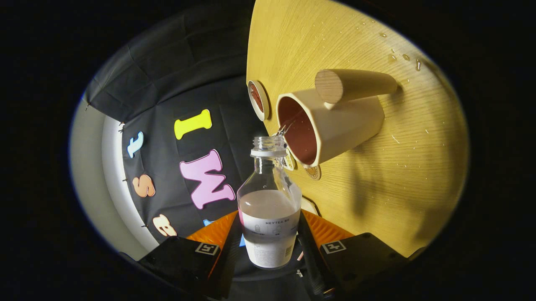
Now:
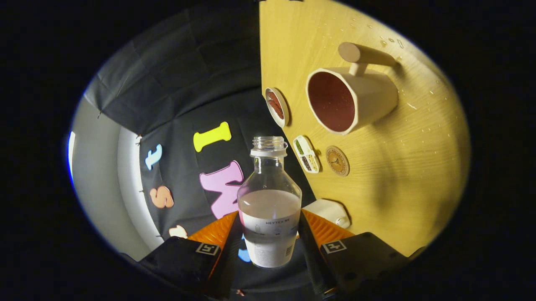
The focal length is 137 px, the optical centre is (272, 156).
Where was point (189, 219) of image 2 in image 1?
[171, 208]
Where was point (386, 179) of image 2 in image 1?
[353, 192]
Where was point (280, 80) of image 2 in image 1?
[263, 75]
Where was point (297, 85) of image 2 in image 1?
[280, 83]
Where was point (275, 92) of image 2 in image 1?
[257, 86]
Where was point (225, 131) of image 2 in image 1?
[206, 119]
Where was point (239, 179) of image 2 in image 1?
[218, 168]
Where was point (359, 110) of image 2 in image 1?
[320, 154]
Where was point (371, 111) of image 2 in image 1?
[338, 150]
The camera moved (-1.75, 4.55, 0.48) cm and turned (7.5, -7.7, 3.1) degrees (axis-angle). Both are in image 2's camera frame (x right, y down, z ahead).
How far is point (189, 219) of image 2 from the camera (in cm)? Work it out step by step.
In image 1: (171, 208)
Lens distortion: too large to triangulate
Depth ~ 71.6 cm
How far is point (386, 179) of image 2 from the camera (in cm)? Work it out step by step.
In image 1: (353, 192)
Lens distortion: too large to triangulate
Depth ~ 17.0 cm
